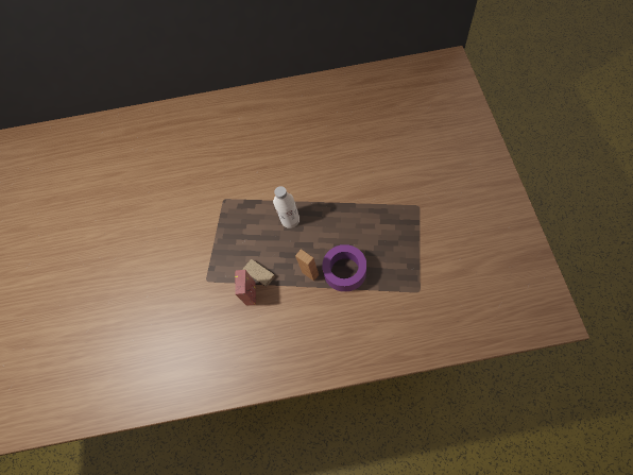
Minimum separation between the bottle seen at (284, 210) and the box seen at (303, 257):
130 mm
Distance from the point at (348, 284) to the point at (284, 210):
258 mm
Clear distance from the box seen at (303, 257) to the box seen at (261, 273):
74 mm
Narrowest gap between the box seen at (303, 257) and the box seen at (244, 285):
129 mm
